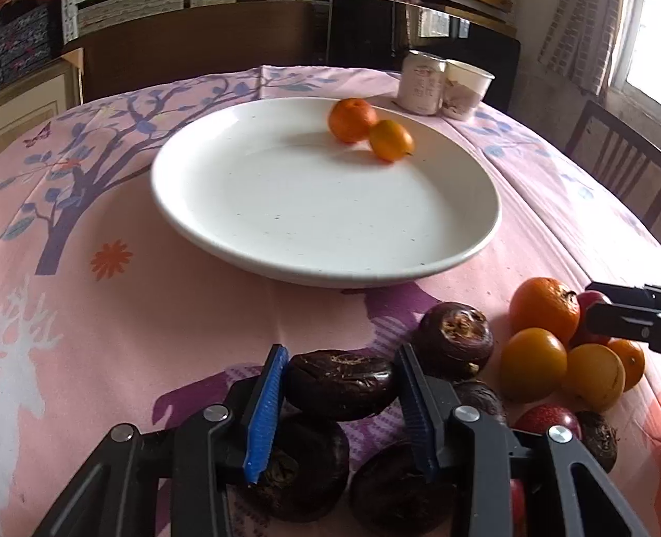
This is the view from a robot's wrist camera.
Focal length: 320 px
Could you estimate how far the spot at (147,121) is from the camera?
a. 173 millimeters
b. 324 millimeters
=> b.
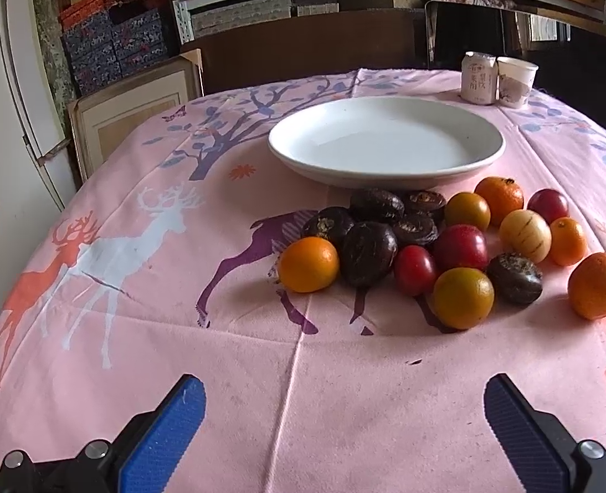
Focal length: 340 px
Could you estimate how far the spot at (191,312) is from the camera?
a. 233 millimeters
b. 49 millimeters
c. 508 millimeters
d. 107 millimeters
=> a.
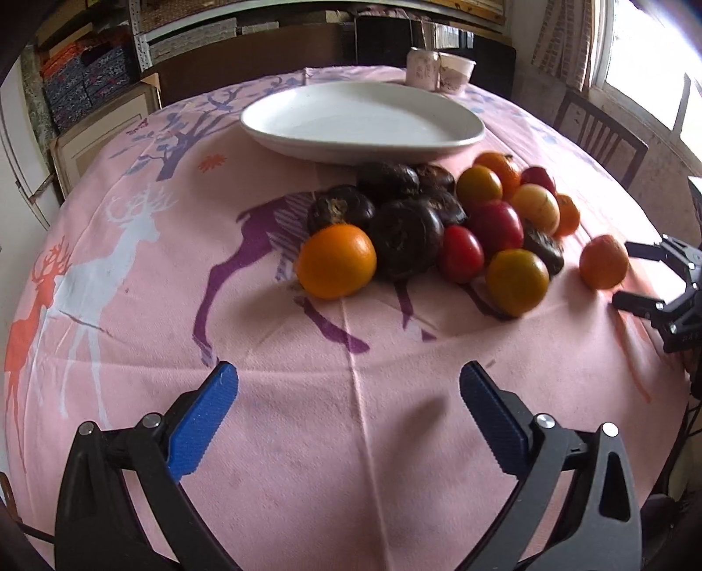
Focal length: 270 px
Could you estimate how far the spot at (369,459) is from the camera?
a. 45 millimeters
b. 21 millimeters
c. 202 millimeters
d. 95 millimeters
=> d.
